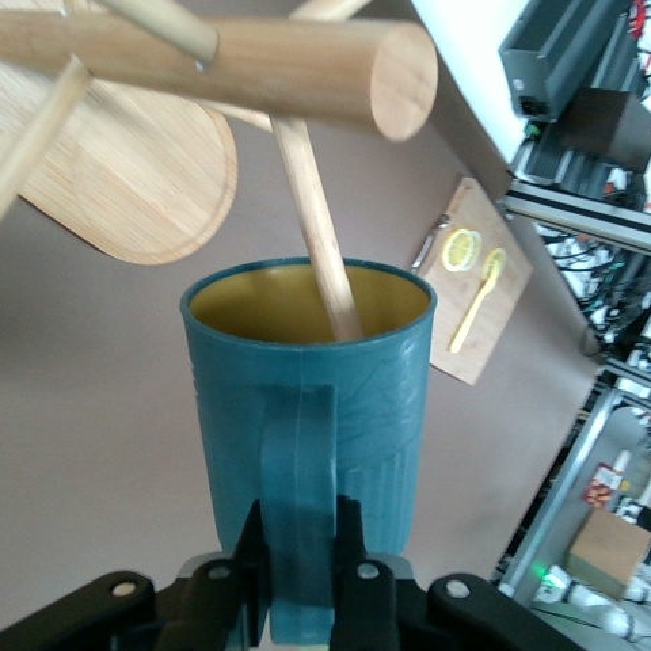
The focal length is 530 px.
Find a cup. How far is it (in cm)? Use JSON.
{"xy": [311, 417], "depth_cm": 13.1}
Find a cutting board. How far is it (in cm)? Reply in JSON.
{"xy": [471, 210], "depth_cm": 69.2}
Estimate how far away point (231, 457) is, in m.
0.157
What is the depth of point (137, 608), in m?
0.106
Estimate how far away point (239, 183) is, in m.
0.440
